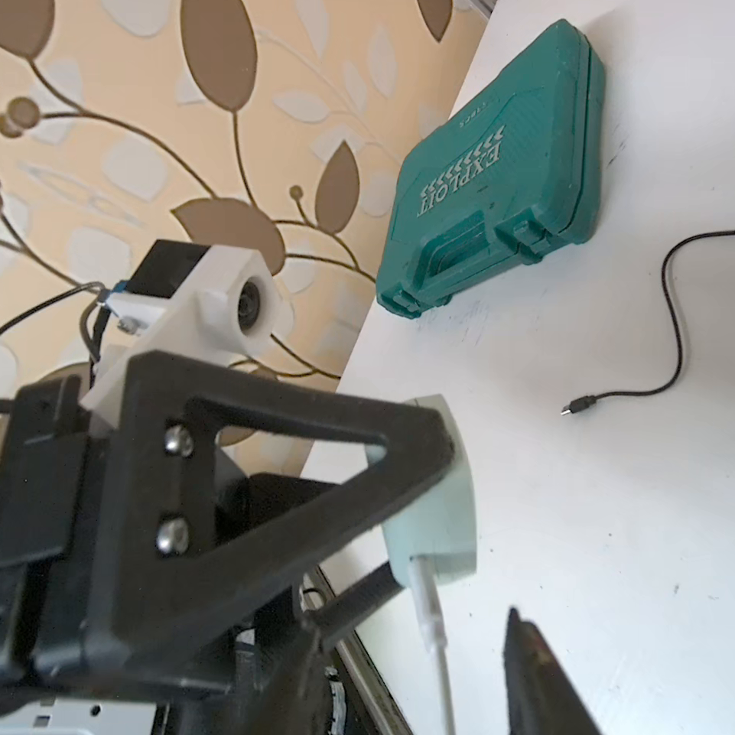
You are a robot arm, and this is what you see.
<question>Is the gap between the fingertips and the white plug @ 427,601 smaller than 2 in?</question>
<answer>Yes.</answer>
